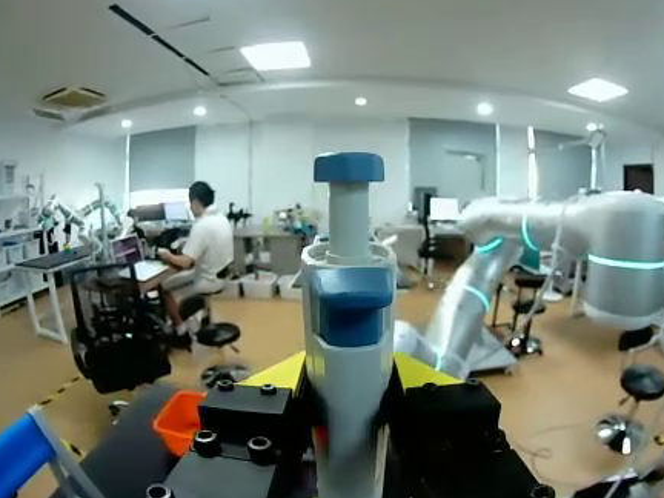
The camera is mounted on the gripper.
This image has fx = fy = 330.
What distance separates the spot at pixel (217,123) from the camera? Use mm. 5128 mm
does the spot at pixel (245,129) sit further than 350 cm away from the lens yes
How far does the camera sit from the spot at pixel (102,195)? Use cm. 253.0 cm
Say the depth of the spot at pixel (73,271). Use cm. 134.8 cm
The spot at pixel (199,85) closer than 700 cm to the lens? yes
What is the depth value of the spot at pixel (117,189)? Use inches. 212.5 in
